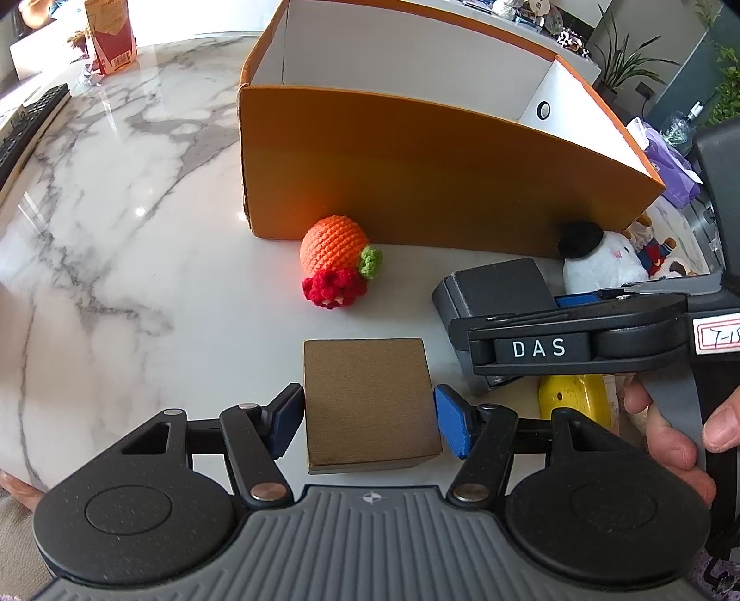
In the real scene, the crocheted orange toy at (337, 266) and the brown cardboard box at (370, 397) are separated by 3 in, point to point.
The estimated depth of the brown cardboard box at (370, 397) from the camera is 6 in.
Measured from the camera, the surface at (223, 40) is 14 in away.
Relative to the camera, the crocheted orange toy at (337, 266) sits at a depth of 7 in.
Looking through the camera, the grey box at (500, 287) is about 8 in away.
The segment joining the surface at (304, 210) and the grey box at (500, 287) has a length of 5 in.
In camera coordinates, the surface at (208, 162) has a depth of 10 in.
